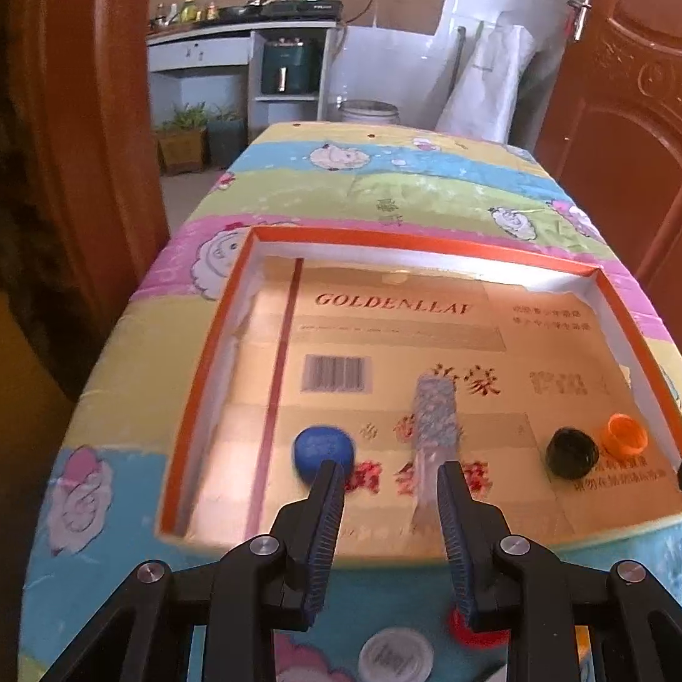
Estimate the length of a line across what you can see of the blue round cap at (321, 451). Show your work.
Actual span ~ 2.9 cm
Edge pixels: (293, 461), (352, 442)
Apparent span = sqrt((352 - 293)**2 + (461 - 442)**2) = 62 px
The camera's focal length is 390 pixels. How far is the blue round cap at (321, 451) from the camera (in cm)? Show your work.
Distance from the camera = focal length * actual span / apparent span = 390 * 2.9 / 62 = 18.2 cm
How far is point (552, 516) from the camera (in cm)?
17.5
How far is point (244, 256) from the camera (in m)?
0.25
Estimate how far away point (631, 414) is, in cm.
23.8
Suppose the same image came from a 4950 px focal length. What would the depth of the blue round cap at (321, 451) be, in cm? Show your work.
Distance from the camera = focal length * actual span / apparent span = 4950 * 2.9 / 62 = 231.5 cm
